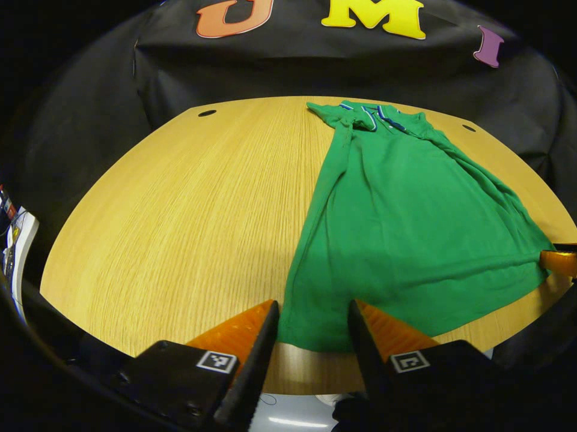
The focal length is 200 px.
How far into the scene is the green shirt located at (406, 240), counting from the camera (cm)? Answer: 14 cm
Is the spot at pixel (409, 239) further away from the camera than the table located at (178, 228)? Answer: No
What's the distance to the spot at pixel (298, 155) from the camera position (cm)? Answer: 24 cm
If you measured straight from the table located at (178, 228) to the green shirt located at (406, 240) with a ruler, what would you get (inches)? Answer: 9 in
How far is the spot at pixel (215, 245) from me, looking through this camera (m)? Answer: 0.16 m
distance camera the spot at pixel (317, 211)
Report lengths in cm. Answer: 17 cm
